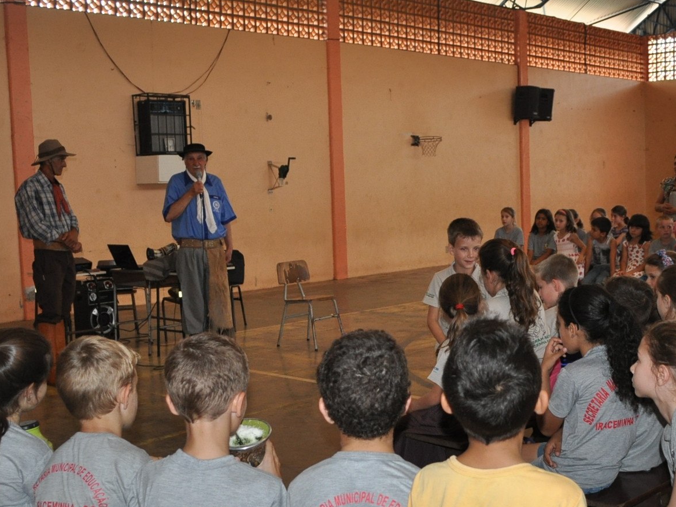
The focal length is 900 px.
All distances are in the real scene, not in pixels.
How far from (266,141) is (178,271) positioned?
5.79m

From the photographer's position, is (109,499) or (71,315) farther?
(71,315)

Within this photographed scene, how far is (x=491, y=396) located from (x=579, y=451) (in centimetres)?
118

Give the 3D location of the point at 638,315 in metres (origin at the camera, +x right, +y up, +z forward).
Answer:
(1.14, -0.24, 3.36)

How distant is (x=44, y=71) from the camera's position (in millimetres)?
9709

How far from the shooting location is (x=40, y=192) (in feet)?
20.1

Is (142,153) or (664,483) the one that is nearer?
(664,483)

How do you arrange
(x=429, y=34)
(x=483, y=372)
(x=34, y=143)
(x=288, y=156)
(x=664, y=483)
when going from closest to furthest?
(x=483, y=372) < (x=664, y=483) < (x=34, y=143) < (x=288, y=156) < (x=429, y=34)

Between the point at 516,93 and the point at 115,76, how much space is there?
315 inches

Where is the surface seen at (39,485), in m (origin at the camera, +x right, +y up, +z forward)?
(-0.74, -0.58, 2.23)

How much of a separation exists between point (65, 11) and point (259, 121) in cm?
283

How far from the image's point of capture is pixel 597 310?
2774 mm

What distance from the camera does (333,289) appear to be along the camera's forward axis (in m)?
11.6

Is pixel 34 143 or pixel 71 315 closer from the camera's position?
pixel 71 315

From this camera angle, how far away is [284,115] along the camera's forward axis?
12.1 meters

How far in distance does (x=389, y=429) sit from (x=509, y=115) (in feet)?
48.0

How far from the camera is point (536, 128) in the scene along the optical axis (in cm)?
1642

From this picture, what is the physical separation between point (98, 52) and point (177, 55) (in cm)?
104

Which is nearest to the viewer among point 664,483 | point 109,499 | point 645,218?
point 109,499

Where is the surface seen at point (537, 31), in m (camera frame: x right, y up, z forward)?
(3.68, 4.09, 16.55)

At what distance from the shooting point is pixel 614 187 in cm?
1838

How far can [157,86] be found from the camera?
10646 mm

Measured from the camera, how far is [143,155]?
10375mm
